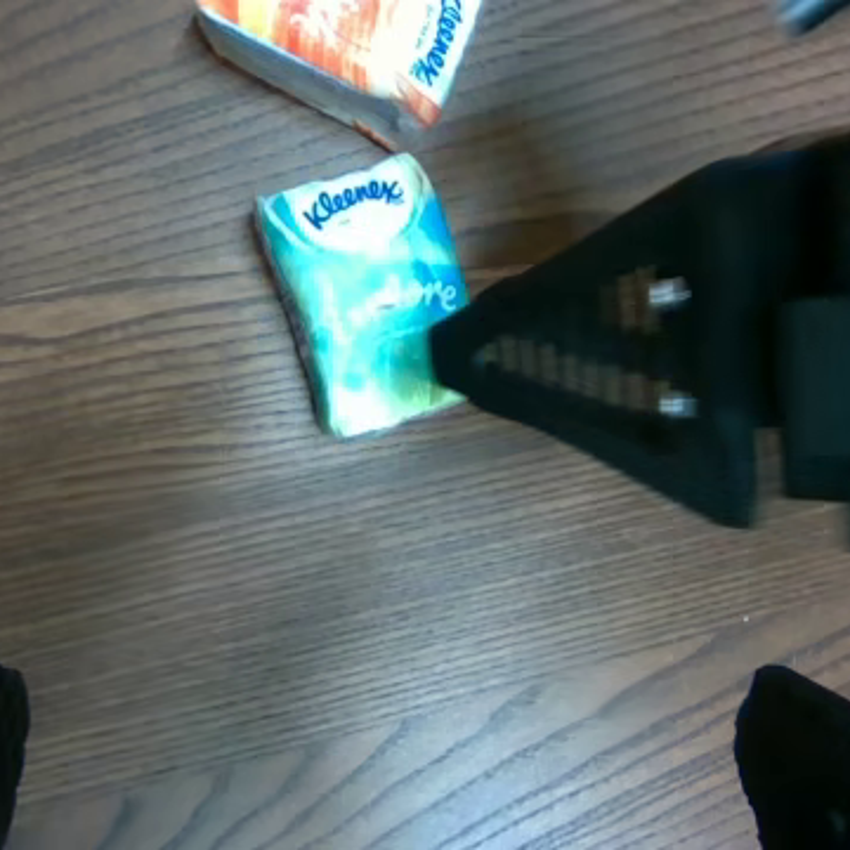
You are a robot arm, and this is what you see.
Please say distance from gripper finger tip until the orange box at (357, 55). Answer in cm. Estimated at 18.4cm.
